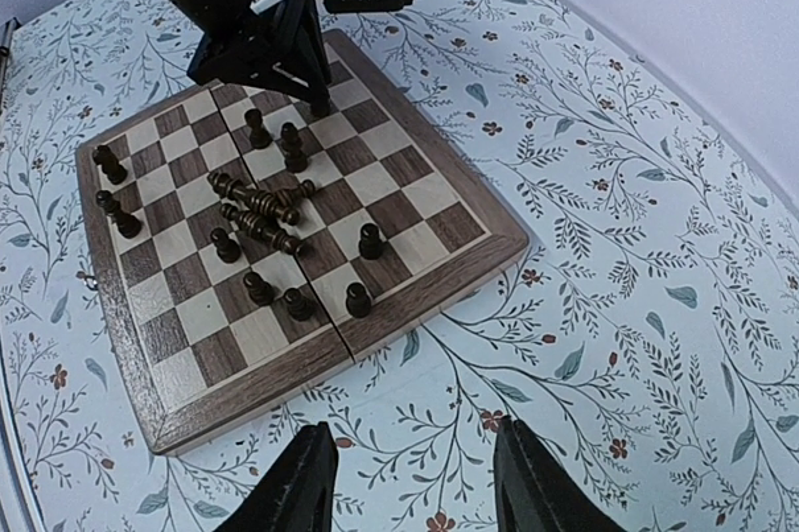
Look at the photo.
The distance from the camera to the board at pixel x=206, y=357 is 250mm.
The distance from the fingertips to the small pawn at pixel x=262, y=293 is 191mm.
The lateral move that lines the hand up with the board at pixel x=206, y=357 is 124mm left.
